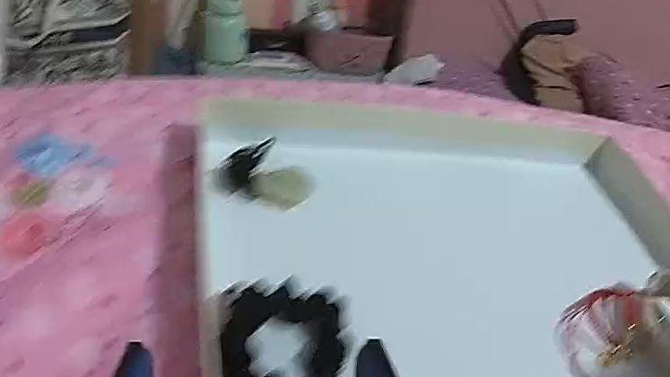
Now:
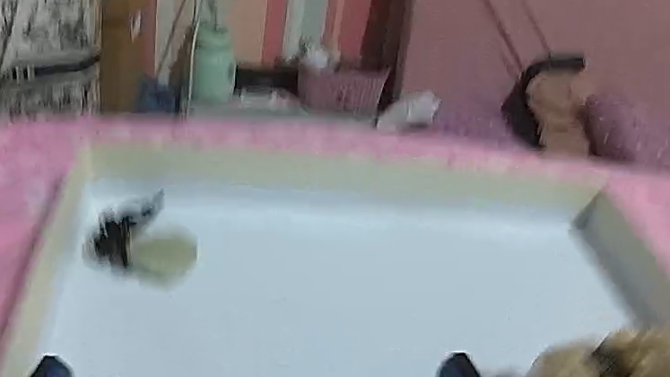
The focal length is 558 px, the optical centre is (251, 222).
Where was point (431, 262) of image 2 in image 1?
[483, 192]
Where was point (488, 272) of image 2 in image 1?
[525, 200]
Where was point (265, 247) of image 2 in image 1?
[357, 180]
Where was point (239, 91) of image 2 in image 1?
[252, 53]
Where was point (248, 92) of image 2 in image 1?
[260, 55]
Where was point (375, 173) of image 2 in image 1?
[435, 122]
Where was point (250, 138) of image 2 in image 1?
[322, 93]
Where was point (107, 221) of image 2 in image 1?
[235, 159]
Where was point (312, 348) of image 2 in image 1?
[410, 254]
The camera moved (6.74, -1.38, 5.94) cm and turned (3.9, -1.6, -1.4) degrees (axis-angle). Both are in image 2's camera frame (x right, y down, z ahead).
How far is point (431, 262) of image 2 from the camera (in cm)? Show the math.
Same point in image 1: (483, 192)
Lens distortion: too large to triangulate
Estimated depth ≈ 28.1 cm
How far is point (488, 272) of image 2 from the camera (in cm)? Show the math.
Same point in image 1: (525, 200)
Lens distortion: too large to triangulate
Estimated depth ≈ 27.9 cm
